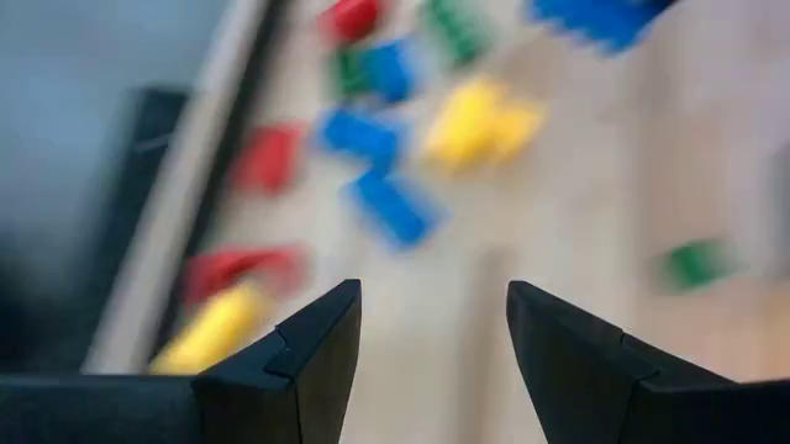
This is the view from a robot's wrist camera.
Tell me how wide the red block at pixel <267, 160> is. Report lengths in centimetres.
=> 4.0 cm
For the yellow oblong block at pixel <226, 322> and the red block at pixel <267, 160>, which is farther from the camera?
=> the red block
